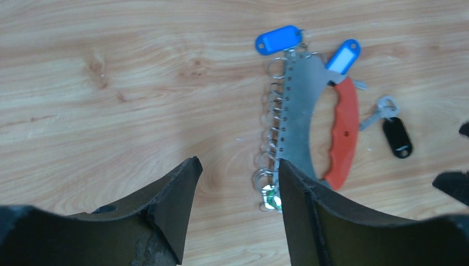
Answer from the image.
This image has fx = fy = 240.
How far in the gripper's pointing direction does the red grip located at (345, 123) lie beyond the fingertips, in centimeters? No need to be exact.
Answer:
9cm
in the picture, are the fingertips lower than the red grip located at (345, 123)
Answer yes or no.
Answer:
Yes
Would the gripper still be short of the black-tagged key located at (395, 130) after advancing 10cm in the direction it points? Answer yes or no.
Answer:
No
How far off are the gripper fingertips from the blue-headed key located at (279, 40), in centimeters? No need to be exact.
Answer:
15cm
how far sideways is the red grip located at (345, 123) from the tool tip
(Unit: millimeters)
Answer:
113mm right
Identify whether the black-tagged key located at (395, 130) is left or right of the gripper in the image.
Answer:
Right
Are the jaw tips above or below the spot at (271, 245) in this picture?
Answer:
Above
